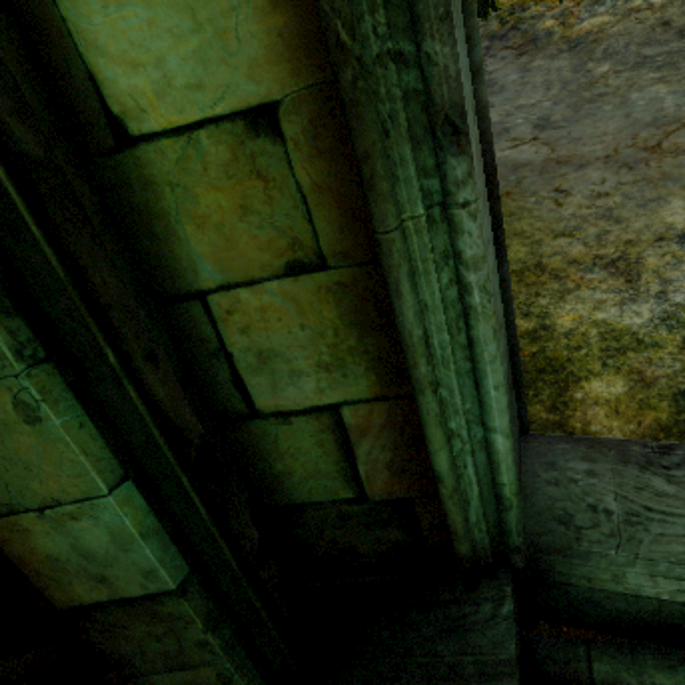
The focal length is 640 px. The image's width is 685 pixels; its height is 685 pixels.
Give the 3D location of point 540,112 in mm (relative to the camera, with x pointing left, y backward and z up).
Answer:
(-1906, -6248, 2187)

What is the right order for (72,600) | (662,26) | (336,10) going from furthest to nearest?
(662,26) > (72,600) > (336,10)

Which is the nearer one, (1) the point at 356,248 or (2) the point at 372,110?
(2) the point at 372,110

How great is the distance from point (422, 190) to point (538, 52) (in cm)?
751

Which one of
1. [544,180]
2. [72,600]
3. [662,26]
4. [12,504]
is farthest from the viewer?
[662,26]

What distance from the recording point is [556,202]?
4679 millimetres

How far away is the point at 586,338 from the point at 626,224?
1.19m

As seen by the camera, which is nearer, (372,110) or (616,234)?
(372,110)

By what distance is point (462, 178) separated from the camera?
1337 millimetres

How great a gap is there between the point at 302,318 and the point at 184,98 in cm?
56

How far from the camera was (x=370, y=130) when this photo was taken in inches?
49.5

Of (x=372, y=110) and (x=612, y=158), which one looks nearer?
(x=372, y=110)

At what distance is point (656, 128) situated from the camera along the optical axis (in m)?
5.24

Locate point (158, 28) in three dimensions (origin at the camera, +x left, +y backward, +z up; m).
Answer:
(0.35, -1.26, 0.59)

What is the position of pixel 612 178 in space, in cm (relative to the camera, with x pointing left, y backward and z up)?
(-198, -473, 119)

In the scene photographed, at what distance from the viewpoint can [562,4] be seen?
27.4ft

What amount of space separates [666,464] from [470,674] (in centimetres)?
105

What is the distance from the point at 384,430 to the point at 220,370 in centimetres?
49

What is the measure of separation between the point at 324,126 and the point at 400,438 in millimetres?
884

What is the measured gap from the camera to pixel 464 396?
169 centimetres

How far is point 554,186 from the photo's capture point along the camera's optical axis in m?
4.86

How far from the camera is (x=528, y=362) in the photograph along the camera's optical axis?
3505 millimetres

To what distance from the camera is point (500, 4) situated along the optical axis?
8956 millimetres
